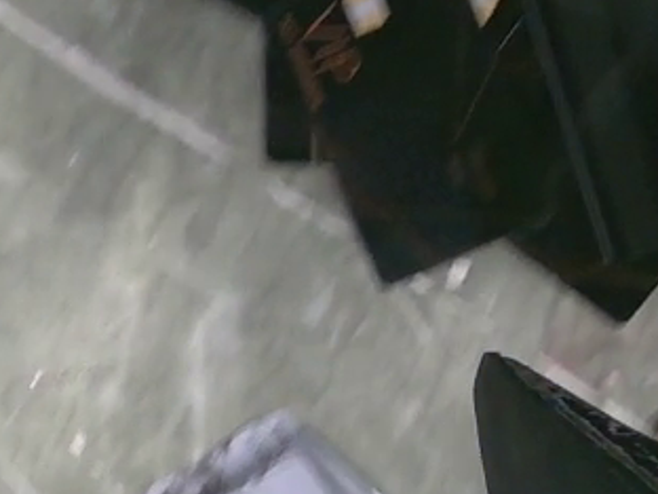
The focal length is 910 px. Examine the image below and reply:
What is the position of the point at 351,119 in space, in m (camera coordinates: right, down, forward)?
(0.006, -0.035, 0.254)

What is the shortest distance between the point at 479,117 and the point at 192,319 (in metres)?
0.102

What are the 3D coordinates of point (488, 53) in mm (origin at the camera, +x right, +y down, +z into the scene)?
(43, -53, 255)

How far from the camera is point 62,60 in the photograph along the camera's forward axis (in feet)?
0.825

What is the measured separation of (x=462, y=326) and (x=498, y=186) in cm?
4.6

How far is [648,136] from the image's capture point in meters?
0.270

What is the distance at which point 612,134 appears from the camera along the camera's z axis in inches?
10.52

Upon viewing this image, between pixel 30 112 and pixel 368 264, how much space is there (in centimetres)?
10.8

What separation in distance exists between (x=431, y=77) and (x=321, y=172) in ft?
0.134

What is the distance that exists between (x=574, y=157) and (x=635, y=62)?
3.1 cm

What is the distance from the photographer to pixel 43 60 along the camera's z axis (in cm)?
25.1

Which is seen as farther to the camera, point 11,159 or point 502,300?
point 502,300

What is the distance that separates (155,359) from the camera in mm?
274

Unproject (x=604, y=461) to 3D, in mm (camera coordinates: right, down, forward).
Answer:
(29, 23, 100)

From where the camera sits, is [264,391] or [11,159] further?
[264,391]

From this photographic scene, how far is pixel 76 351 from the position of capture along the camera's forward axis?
10.67 inches

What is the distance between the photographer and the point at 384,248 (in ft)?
0.859

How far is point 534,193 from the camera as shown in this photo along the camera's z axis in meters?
0.265

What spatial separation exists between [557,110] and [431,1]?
0.048m

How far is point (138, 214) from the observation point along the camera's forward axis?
0.264 meters
